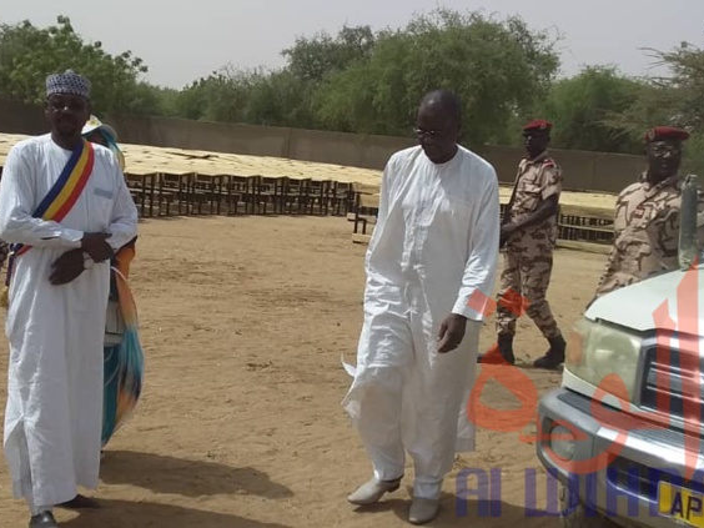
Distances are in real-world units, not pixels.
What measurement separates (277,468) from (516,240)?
3.28 meters

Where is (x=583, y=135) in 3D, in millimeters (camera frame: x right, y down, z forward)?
(11159, -6217, 47259)

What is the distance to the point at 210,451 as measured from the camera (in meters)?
5.29

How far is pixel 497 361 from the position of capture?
26.5 ft

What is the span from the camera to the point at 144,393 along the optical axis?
636cm

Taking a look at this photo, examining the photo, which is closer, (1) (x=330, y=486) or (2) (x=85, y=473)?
(2) (x=85, y=473)

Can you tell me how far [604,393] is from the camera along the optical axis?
3546mm

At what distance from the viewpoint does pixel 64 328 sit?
4.00 metres

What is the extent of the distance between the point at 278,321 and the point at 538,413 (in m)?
5.80

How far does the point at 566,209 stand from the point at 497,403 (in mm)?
12524

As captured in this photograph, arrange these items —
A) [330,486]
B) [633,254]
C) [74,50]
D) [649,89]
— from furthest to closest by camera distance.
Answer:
1. [74,50]
2. [649,89]
3. [633,254]
4. [330,486]

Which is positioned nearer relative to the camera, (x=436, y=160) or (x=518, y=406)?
(x=436, y=160)

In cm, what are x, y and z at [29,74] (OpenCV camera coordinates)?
(-1631, -961, 4755)

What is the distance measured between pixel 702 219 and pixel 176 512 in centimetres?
334

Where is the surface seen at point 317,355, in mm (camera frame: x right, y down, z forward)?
(-288, 762, 8015)

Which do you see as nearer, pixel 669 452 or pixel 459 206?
pixel 669 452

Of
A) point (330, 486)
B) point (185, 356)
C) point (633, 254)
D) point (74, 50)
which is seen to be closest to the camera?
point (330, 486)

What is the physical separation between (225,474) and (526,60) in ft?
119

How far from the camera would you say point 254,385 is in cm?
682

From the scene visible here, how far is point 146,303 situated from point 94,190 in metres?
5.69

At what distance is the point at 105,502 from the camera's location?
4438 mm

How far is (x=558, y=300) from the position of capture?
12.5 metres

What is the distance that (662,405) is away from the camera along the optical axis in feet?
11.0
